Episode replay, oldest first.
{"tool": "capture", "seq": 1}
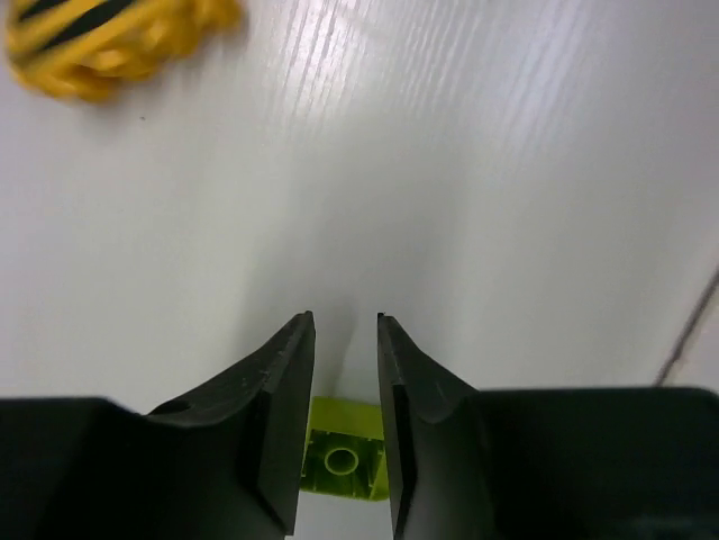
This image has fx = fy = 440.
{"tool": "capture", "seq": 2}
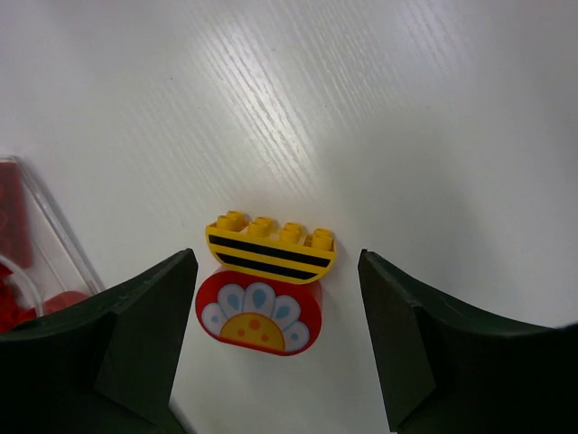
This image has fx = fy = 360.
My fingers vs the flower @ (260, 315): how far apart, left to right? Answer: 0.9 cm to the left
